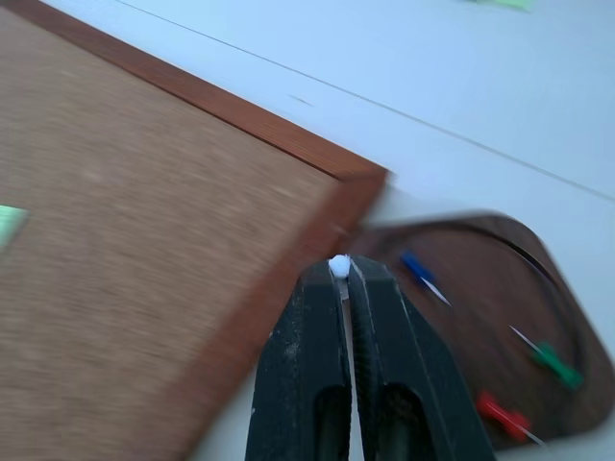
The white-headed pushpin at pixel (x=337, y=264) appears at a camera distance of 3.8 in.
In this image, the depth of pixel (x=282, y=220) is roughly 6.3 in.
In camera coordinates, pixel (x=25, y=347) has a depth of 5.0 in.
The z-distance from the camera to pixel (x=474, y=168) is 7.8 in.
